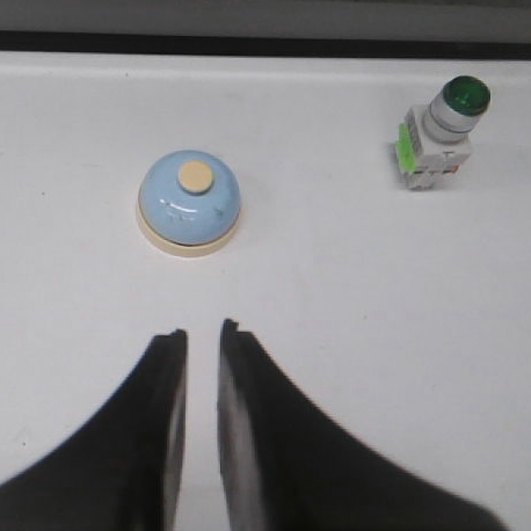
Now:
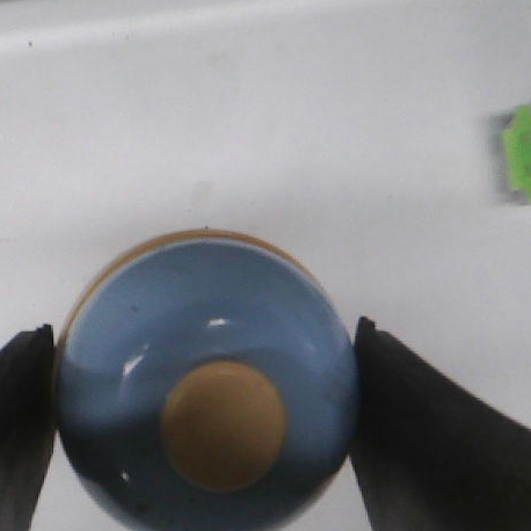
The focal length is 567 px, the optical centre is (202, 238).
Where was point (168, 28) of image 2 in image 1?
[205, 77]
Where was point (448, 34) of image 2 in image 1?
[365, 99]
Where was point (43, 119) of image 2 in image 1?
[128, 111]
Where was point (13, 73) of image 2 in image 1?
[114, 87]
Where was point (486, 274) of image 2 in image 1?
[388, 226]
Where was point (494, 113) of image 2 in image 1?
[393, 141]
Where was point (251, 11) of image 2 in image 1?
[253, 75]
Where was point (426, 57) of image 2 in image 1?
[352, 109]
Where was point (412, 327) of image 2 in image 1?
[341, 250]
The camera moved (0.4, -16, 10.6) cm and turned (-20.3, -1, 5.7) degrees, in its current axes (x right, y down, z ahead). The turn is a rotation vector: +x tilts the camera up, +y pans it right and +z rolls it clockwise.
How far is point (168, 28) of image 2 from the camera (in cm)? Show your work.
Same point in image 1: (205, 77)
Lens distortion: small
With the camera's turn undone = (205, 77) rotated by (20.3, 1, -5.7) degrees = (186, -176)
Parallax in y = -176 - 28 = -204 px
Pixels from centre = -176 - 238 = -414 px
Depth = (focal length * move down - pixels from centre * move ahead) / parallax = (567 * (-16) - (-414) * 10.6) / (-204) = (-9072 - (-4388.4)) / (-204) = -4683.6 / (-204) = 23.0 cm
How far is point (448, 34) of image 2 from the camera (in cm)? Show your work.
Same point in image 1: (365, 99)
Lens distortion: small
With the camera's turn undone = (365, 99) rotated by (20.3, 1, -5.7) degrees = (378, -167)
Parallax in y = -167 - 34 = -201 px
Pixels from centre = -167 - 238 = -405 px
Depth = (focal length * move down - pixels from centre * move ahead) / parallax = (567 * (-16) - (-405) * 10.6) / (-201) = (-9072 - (-4293)) / (-201) = -4779 / (-201) = 23.8 cm
